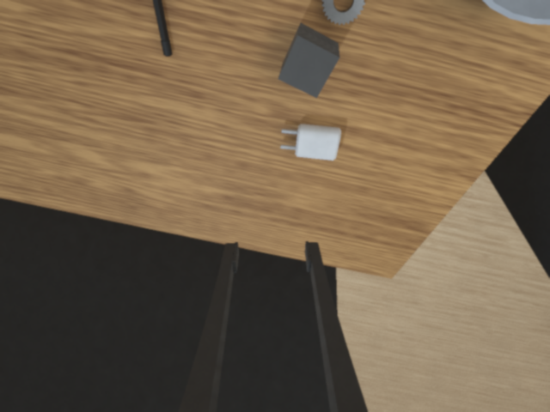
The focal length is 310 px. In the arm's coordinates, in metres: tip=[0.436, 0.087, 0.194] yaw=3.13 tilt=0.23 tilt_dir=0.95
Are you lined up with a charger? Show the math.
Charger: pixel (314, 142)
Spot straight below the gripper: (296, 90)
Gap right in the image: about 0.022 m
Gap up in the image: about -0.046 m
Image right, in the arm's axes = (cos(yaw), sin(yaw)) = (cos(3.13), sin(3.13)) = (-1.000, 0.012)
Image up, in the arm's axes = (-sin(yaw), cos(yaw)) = (-0.012, -1.000)
Move = gap right * image right + gap up * image up = 0.022 * (-1.000, 0.012) + (-0.046) * (-0.012, -1.000) = (-0.021, 0.046) m
New position = tip + move = (0.436, 0.087) + (-0.021, 0.046) = (0.415, 0.133) m
Distance to move = sqrt((-0.021)^2 + 0.046^2) = 0.051 m
Lined up (within 0.02 m)? 0.051 >= 0.02, so no
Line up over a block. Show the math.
Block: pixel (309, 61)
Spot straight below the gripper: (296, 90)
Gap right in the image: about 0.011 m
Gap up in the image: about 0.039 m
Image right, in the arm's axes = (cos(yaw), sin(yaw)) = (cos(3.13), sin(3.13)) = (-1.000, 0.012)
Image up, in the arm's axes = (-sin(yaw), cos(yaw)) = (-0.012, -1.000)
Move = gap right * image right + gap up * image up = 0.011 * (-1.000, 0.012) + 0.039 * (-0.012, -1.000) = (-0.011, -0.039) m
New position = tip + move = (0.436, 0.087) + (-0.011, -0.039) = (0.425, 0.048) m
Distance to move = sqrt((-0.011)^2 + (-0.039)^2) = 0.041 m
Already lined up (within 0.02 m)? 0.041 >= 0.02, so no
